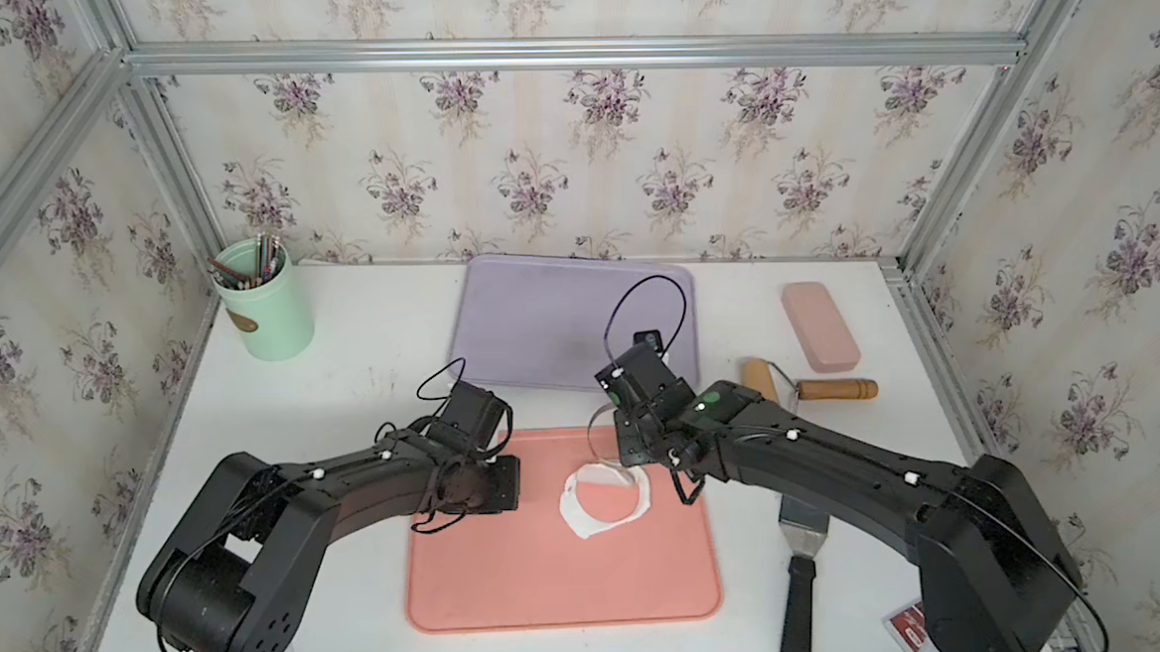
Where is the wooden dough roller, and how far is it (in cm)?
(807, 387), 103.9 cm
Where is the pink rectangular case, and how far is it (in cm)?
(826, 339), 110.8 cm
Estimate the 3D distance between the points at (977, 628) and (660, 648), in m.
0.435
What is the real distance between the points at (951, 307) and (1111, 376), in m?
0.327
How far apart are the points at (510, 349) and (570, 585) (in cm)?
37.4
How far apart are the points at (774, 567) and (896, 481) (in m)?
0.433
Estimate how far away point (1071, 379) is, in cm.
93.5
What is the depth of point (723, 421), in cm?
61.8
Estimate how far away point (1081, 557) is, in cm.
91.8
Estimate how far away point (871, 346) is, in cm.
112.4
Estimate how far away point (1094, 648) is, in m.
0.886
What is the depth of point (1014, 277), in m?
1.042
